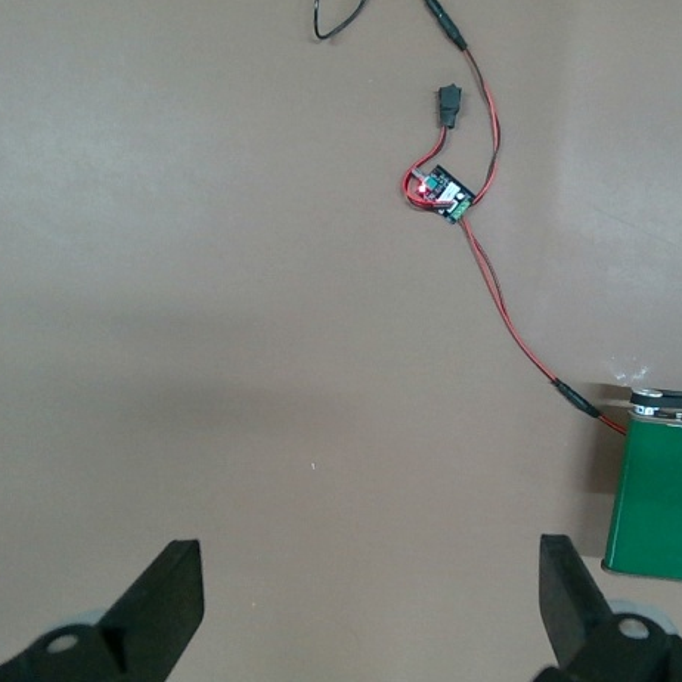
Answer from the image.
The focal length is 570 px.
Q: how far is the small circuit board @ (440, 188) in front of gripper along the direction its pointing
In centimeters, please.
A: Something like 40.3 cm.
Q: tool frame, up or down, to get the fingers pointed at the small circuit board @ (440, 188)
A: Move up.
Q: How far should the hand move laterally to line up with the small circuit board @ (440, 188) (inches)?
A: My estimate is 1.5 in to the right.
